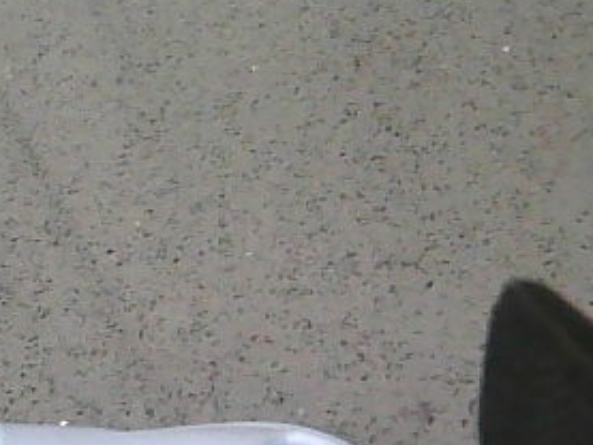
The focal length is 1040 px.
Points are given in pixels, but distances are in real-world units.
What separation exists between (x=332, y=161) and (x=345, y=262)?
5.4cm

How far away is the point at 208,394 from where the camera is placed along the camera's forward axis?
0.385m

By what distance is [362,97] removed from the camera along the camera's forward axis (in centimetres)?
46.7

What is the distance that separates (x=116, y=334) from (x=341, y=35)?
7.24 inches

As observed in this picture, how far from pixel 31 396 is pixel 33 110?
17.1cm

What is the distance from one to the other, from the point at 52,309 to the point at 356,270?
12.5cm

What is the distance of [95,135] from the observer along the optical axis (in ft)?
1.618

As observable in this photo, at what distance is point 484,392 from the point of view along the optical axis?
0.121 meters

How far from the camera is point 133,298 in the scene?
42.2 cm

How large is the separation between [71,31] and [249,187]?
173mm

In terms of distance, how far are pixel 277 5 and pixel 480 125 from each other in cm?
14.1

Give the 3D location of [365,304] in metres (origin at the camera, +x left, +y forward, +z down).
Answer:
(-0.025, 0.394, 0.030)

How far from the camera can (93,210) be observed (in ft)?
1.511

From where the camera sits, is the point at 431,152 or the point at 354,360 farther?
the point at 431,152

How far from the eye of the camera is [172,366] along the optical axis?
396 mm

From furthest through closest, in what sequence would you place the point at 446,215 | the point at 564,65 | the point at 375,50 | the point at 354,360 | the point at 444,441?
the point at 375,50 > the point at 564,65 > the point at 446,215 > the point at 354,360 > the point at 444,441

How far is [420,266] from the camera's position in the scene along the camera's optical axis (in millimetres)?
400

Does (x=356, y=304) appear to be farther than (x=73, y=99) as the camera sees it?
No

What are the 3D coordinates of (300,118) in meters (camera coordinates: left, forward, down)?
(-0.002, 0.467, -0.046)

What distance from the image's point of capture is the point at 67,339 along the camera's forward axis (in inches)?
16.42

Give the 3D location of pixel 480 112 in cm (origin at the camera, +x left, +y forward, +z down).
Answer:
(-7.7, 44.4, -4.6)

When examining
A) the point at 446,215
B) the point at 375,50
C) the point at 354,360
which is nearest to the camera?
the point at 354,360

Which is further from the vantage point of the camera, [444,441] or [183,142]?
[183,142]
